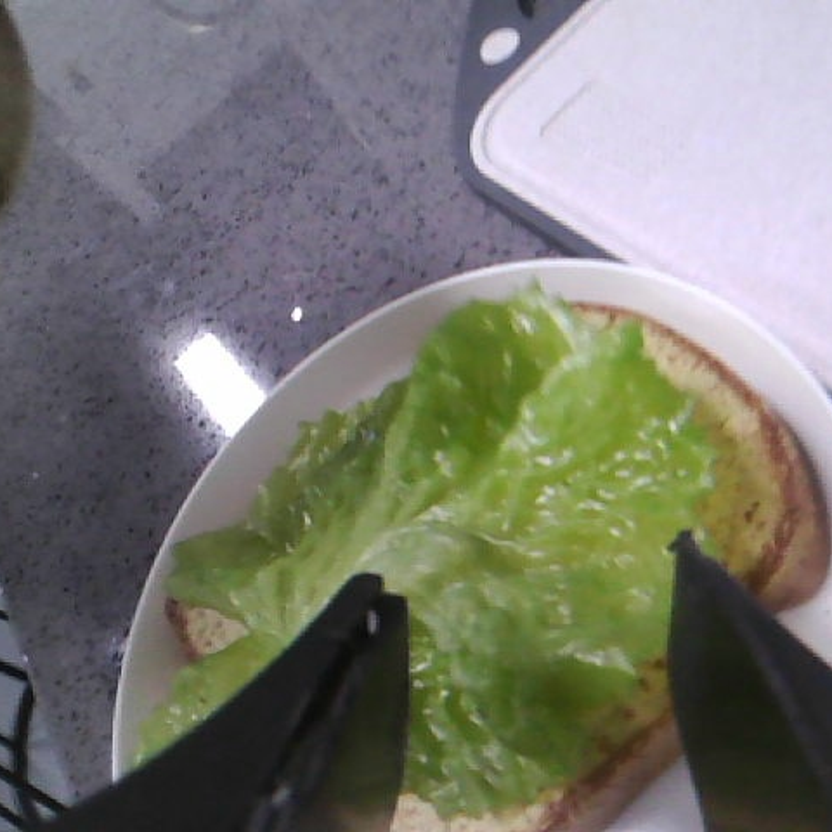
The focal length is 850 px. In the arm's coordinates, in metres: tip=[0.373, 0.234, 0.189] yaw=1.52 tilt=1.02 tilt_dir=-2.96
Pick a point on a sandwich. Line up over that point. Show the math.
Sandwich: pixel (515, 484)
Where the gripper would land: (631, 717)
Gap right in the picture ≈ -0.019 m
Gap up in the picture ≈ 0.047 m
Picture right, in the arm's axes = (cos(yaw), sin(yaw)) = (cos(1.52), sin(1.52)) = (0.051, 0.999)
Picture up, in the arm's axes = (-sin(yaw), cos(yaw)) = (-0.999, 0.051)
Move = gap right × picture right + gap up × picture up = -0.019 × (0.051, 0.999) + 0.047 × (-0.999, 0.051) = (-0.048, -0.017) m
New position = tip + move = (0.373, 0.234) + (-0.048, -0.017) = (0.325, 0.217) m
Length of the move = √((-0.048)² + (-0.017)²) = 0.051 m
Lined up already (within 0.02 m)? 0.051 ≥ 0.02, so no
